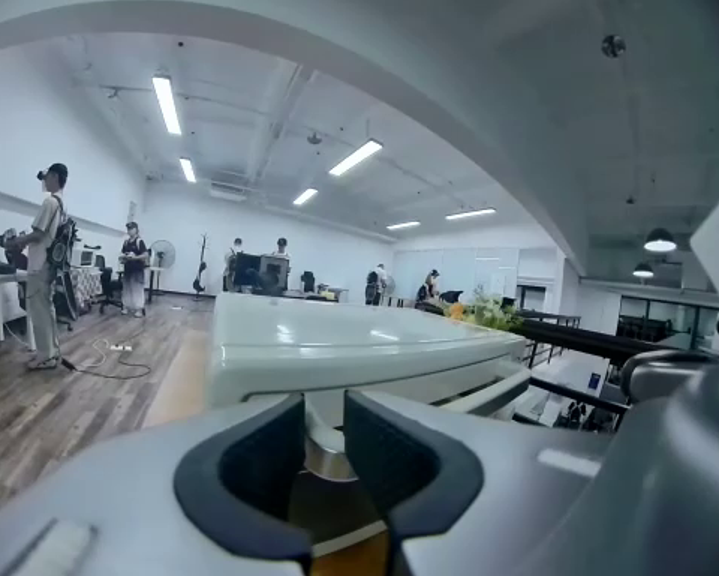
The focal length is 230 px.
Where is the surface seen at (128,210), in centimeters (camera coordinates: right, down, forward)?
(-482.4, -166.2, 314.7)

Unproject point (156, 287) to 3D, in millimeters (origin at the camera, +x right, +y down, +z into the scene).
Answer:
(-4816, -1, 4118)

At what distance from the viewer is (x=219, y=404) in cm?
9.5

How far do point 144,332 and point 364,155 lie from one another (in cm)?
392.6

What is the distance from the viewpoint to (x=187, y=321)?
120.59 inches

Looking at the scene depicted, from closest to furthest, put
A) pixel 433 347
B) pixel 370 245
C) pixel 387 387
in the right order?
pixel 387 387, pixel 433 347, pixel 370 245

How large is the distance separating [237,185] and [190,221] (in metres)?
1.466

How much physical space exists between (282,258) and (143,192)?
174.34 inches

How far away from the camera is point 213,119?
8.741 ft

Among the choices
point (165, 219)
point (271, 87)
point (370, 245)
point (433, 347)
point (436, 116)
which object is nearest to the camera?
point (433, 347)

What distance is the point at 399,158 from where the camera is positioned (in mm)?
4078

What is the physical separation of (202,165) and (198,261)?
234.4 centimetres

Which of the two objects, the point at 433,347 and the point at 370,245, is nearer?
the point at 433,347

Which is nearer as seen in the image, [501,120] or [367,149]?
[501,120]

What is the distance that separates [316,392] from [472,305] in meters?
0.537

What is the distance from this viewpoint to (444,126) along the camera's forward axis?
1.299 meters

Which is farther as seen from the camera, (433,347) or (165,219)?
(165,219)

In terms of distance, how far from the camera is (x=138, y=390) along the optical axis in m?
1.173

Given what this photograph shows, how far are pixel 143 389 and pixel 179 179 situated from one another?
17.467ft

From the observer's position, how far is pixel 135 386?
119.6cm

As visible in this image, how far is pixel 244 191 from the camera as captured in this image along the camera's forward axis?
4968 millimetres

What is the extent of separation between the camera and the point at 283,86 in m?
2.224

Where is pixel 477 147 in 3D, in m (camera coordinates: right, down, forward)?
(0.906, -1.031, 1.464)
